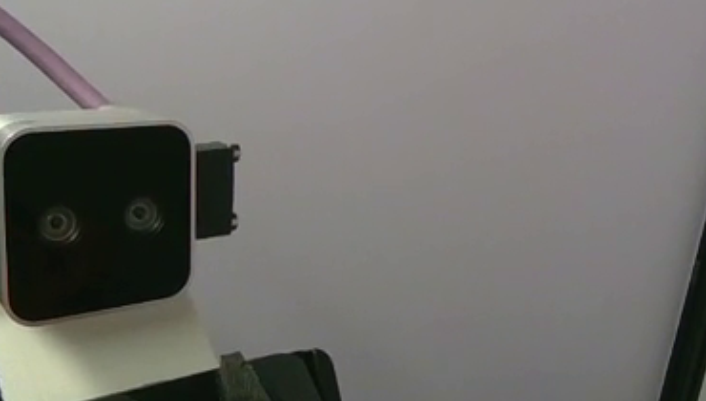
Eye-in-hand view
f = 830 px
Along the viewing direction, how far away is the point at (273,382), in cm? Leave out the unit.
18
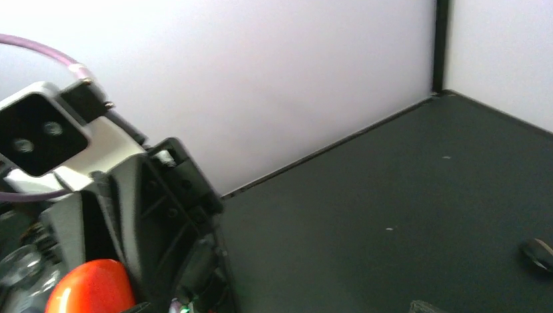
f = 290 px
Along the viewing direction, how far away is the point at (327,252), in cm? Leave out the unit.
54
